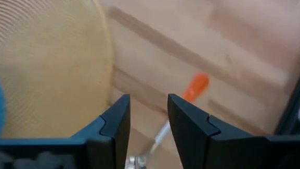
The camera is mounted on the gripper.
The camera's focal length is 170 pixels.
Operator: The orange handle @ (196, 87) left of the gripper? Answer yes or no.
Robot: no
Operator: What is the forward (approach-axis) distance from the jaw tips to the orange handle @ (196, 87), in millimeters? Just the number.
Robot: 110
